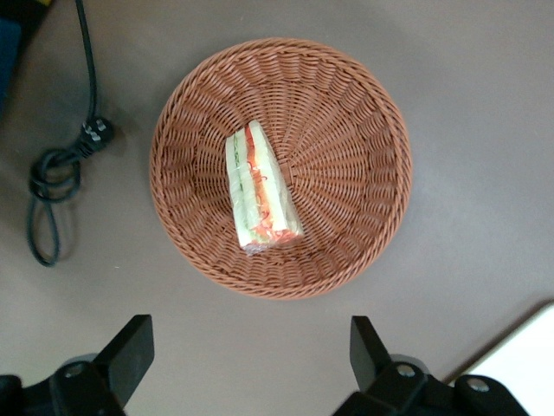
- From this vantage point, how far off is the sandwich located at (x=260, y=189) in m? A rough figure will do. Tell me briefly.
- Depth: 0.33 metres.
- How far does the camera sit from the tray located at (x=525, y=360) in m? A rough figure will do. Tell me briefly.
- Estimated at 0.46 metres.
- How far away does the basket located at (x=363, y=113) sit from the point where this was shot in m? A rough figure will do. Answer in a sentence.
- I'd say 0.38 metres.
